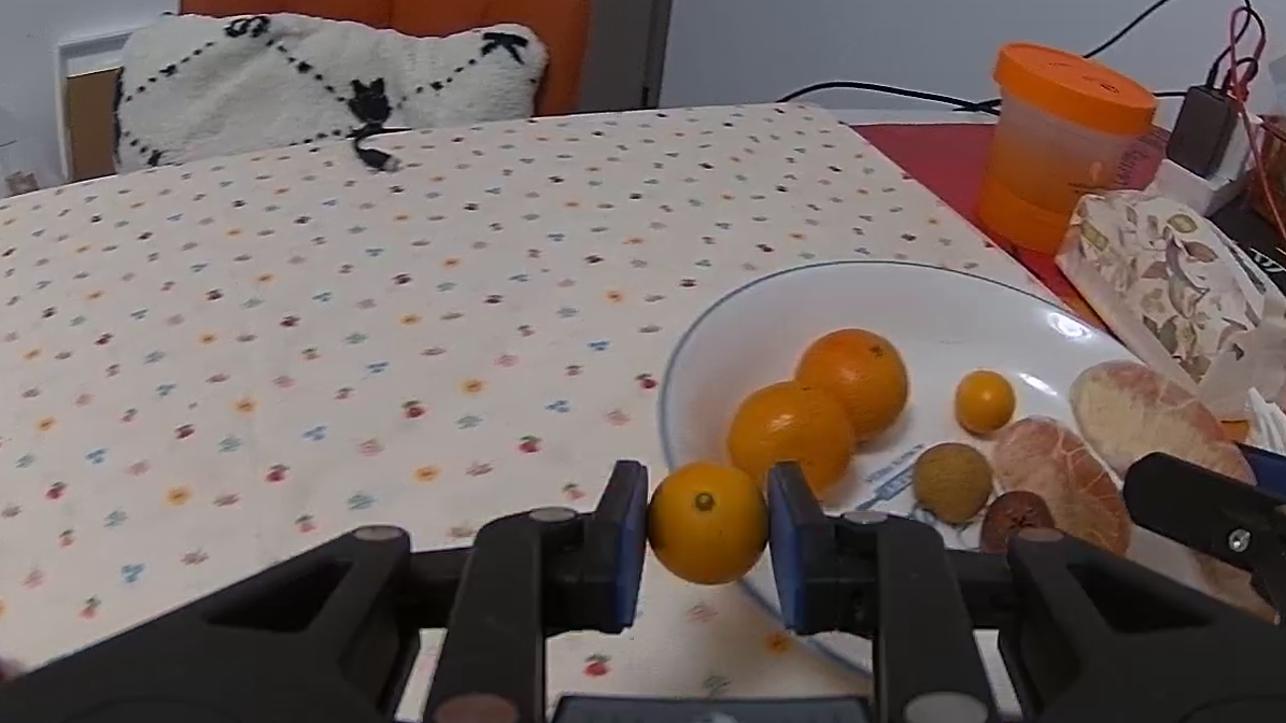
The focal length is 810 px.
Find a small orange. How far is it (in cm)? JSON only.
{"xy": [707, 523], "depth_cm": 13.8}
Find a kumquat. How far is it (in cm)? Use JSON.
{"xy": [985, 402], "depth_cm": 28.3}
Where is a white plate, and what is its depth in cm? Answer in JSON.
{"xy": [829, 284], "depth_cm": 31.1}
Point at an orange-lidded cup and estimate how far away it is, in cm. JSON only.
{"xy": [1071, 144], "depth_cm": 41.1}
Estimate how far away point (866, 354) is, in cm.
26.8
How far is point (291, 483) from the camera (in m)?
0.230
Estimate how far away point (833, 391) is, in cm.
26.3
